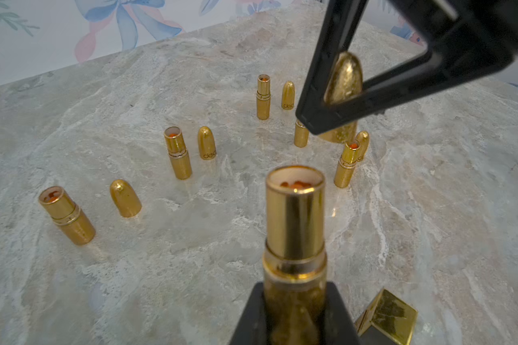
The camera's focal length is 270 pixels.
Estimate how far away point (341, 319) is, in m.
0.069
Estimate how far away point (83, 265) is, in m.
0.233
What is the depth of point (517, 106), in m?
0.473
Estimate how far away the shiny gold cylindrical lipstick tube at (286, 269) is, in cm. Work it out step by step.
True size ≈ 1.8 cm
Edge pixels: (263, 269), (326, 269)
Size in the image = 326 − 263 = 63 px
Distance = focal length × true size / size in the image = 270 × 1.8 / 63 = 7.7 cm
